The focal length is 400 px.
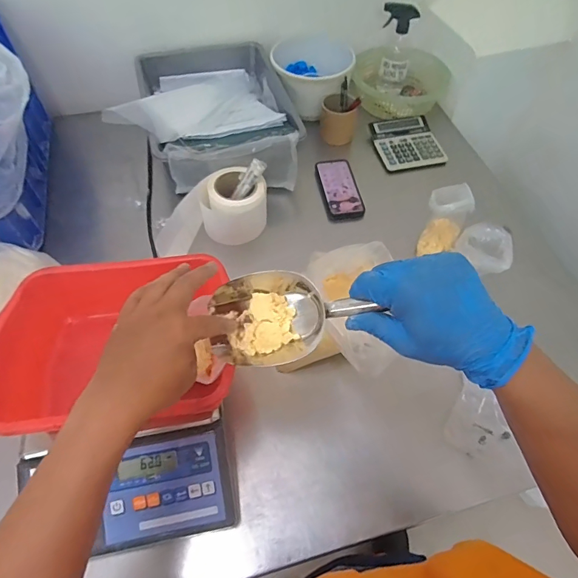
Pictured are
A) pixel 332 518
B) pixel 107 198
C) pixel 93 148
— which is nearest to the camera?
pixel 332 518

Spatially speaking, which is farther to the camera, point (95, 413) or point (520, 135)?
point (520, 135)

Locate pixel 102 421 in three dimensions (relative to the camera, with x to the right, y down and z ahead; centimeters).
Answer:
(-14.5, 10.4, 31.5)

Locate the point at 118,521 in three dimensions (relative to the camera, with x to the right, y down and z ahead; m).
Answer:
(-0.212, 0.289, 0.502)

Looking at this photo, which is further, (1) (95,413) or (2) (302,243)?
(2) (302,243)

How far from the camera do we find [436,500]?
23.34 inches

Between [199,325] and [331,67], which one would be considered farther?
[331,67]

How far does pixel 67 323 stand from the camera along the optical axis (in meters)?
0.60

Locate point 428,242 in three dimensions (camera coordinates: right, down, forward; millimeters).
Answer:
(276, -92, 797)

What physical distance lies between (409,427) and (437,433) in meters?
0.04

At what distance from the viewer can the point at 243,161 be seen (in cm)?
79.7

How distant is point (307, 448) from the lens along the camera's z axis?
0.61m

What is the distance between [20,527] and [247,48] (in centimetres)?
108.9

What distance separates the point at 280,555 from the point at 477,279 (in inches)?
16.85

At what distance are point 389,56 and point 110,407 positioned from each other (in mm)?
1085

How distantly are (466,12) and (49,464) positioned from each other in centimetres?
125.9

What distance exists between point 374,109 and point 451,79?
22.7 centimetres

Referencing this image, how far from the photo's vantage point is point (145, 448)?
20.29 inches

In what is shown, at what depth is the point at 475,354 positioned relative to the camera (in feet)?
1.03

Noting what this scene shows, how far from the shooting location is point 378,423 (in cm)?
63.5

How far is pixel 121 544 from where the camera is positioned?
49.8cm

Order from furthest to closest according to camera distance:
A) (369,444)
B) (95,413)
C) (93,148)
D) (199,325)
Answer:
(93,148) > (369,444) > (199,325) > (95,413)

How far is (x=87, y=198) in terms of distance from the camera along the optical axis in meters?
0.89
